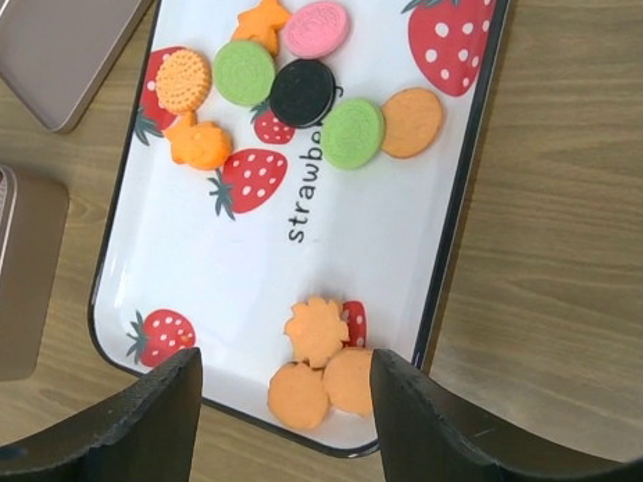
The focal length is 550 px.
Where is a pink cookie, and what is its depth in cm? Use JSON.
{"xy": [315, 31], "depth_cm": 35.2}
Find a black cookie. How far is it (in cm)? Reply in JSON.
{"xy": [303, 89], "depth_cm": 35.4}
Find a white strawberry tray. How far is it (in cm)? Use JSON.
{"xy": [202, 271], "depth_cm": 39.6}
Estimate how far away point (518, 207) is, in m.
0.300
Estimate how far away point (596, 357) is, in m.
0.277
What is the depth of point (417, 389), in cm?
10.9
